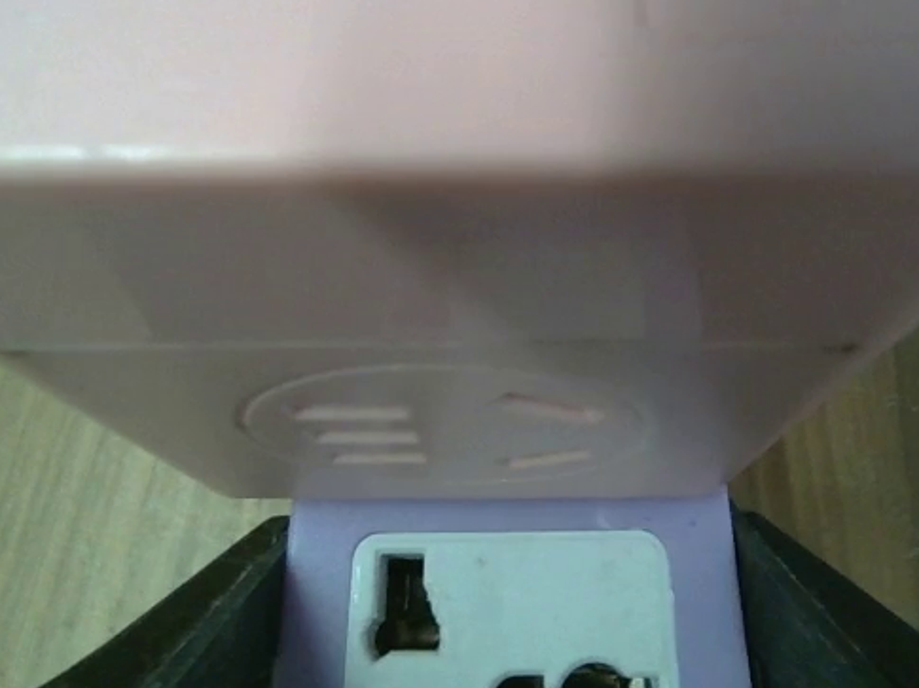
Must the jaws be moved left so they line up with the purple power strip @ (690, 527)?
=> no
